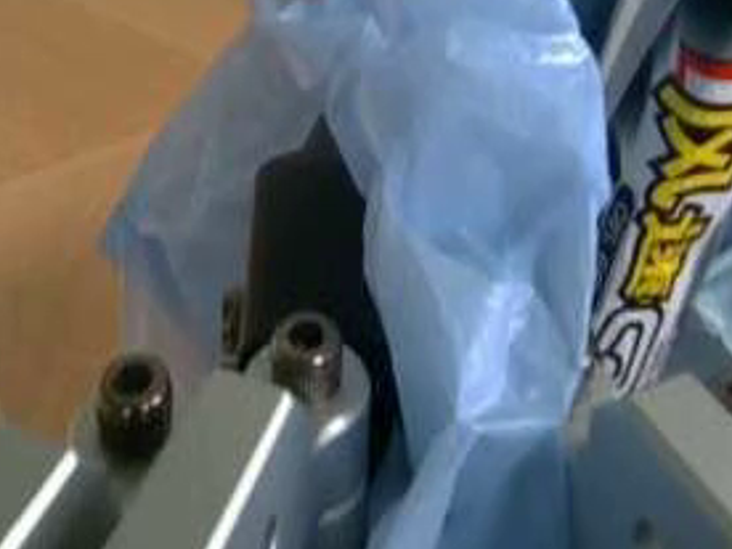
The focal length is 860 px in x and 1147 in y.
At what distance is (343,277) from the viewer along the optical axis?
0.11 m

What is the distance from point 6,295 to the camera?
44.0 cm

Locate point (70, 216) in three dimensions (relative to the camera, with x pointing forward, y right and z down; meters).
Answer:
(0.468, -0.164, -0.024)

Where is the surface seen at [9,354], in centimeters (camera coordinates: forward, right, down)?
(42.8, -18.0, 3.0)

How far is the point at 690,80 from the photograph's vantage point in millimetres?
157

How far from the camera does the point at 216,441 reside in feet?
0.28

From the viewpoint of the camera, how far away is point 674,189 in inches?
6.55

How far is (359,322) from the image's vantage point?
111 mm

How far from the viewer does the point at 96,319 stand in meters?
0.45

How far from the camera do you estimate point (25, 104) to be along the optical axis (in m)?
0.49

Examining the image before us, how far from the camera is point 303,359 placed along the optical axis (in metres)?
0.10

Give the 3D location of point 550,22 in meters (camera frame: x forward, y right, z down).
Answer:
(0.097, 0.021, -0.021)
